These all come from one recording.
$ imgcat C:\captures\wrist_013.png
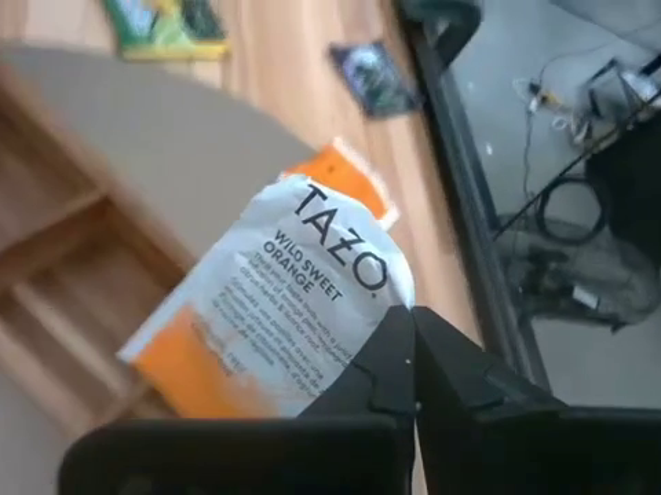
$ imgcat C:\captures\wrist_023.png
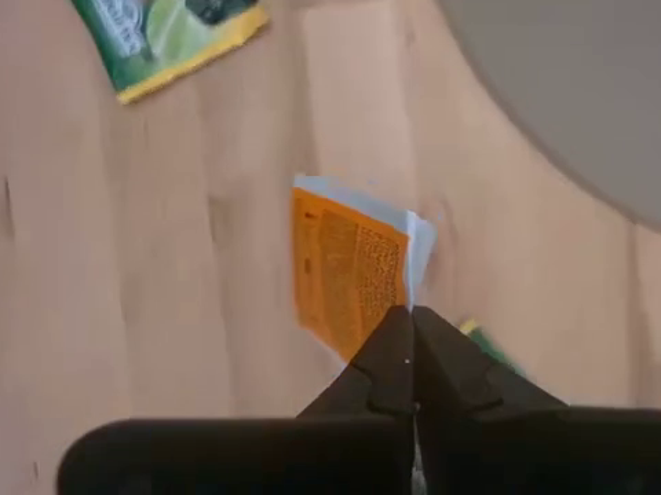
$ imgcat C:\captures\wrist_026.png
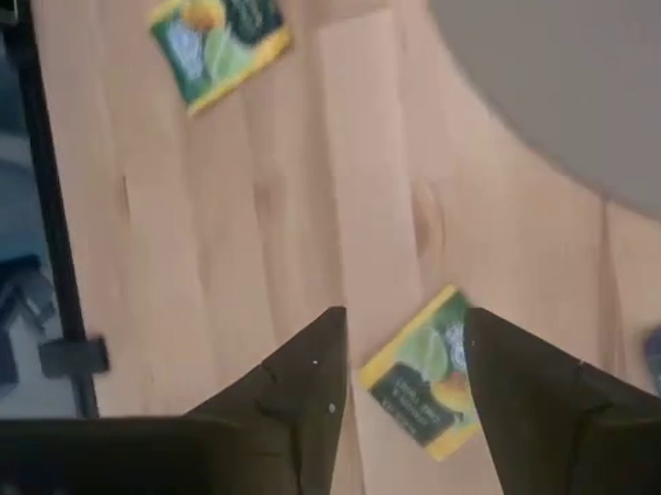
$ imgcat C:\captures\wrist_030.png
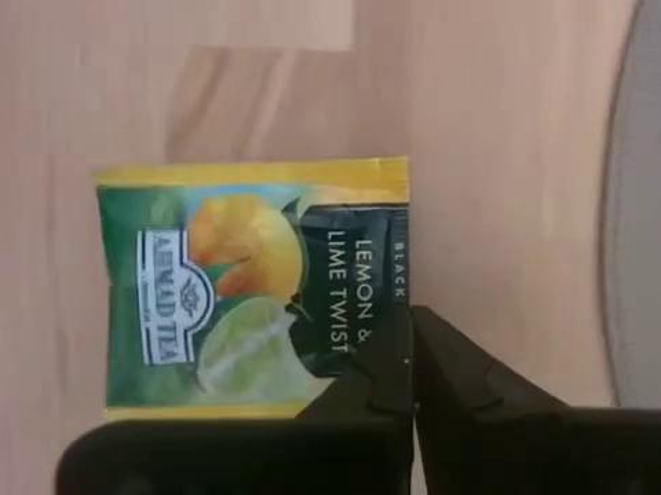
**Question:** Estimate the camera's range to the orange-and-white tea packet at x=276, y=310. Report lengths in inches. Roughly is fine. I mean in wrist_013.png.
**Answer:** Roughly 5 inches.

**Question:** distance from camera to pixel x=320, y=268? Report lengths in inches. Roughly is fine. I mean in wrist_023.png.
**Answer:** Roughly 5 inches.

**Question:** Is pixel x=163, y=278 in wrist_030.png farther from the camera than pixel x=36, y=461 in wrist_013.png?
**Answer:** Nope.

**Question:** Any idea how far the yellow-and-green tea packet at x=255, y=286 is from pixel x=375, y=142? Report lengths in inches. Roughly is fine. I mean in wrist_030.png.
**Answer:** Roughly 2 inches.

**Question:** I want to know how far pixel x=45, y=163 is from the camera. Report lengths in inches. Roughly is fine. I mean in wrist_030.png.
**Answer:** Roughly 5 inches.

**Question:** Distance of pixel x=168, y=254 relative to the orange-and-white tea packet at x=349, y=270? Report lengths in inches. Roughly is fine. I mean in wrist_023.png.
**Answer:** Roughly 4 inches.

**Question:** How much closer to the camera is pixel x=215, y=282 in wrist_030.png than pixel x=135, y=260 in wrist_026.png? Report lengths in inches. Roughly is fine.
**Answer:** 8 inches.

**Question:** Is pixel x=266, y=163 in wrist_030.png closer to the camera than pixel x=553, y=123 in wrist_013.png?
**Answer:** Yep.

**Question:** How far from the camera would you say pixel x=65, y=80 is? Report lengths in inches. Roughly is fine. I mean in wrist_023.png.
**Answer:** Roughly 8 inches.

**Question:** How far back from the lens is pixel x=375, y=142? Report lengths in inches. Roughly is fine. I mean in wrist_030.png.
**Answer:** Roughly 4 inches.

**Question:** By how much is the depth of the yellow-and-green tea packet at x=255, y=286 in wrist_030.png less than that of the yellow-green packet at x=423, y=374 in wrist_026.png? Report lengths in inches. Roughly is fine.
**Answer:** 5 inches.

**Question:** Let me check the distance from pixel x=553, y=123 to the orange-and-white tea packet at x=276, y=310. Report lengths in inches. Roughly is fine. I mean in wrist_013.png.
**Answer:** Roughly 97 inches.

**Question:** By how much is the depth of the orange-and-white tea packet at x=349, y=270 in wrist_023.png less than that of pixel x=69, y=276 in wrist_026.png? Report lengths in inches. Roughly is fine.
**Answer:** 8 inches.

